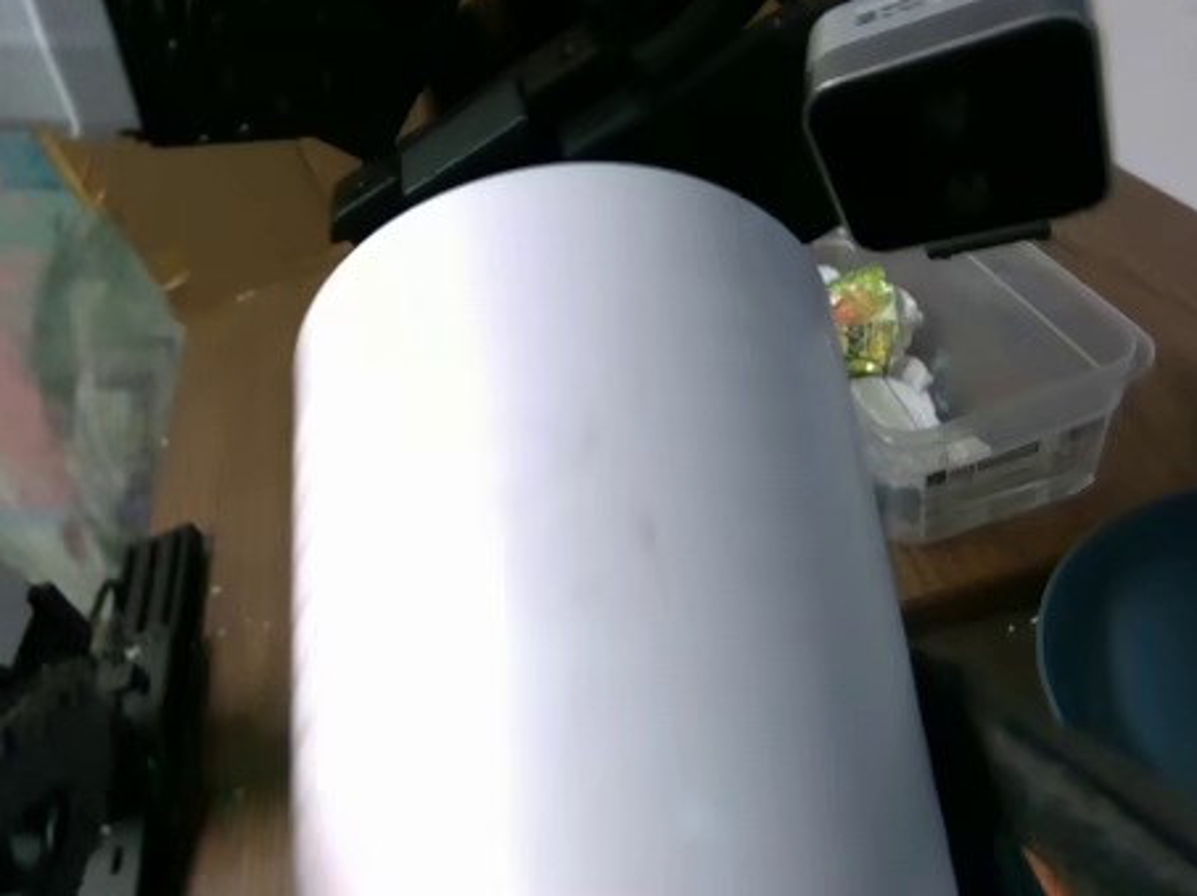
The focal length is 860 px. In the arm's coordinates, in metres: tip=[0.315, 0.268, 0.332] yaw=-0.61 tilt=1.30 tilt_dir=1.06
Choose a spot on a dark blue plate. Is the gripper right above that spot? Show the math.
Dark blue plate: pixel (1187, 596)
Going straight down, the gripper lands at: (476, 731)
Error right in the image ≈ 0.222 m
Error up in the image ≈ 0.190 m
Image right, in the arm's axes = (cos(yaw), sin(yaw)) = (cos(-0.61), sin(-0.61)) = (0.820, -0.573)
Image up, in the arm's axes = (-sin(yaw), cos(yaw)) = (0.573, 0.820)
Move = error right × image right + error up × image up = 0.222 × (0.820, -0.573) + 0.190 × (0.573, 0.820) = (0.291, 0.029) m
Target = tip + move = (0.315, 0.268) + (0.291, 0.029) = (0.606, 0.297) m
Distance to move = √(0.291² + 0.029²) = 0.292 m
Lined up (within 0.02 m)? 0.292 ≥ 0.02, so no
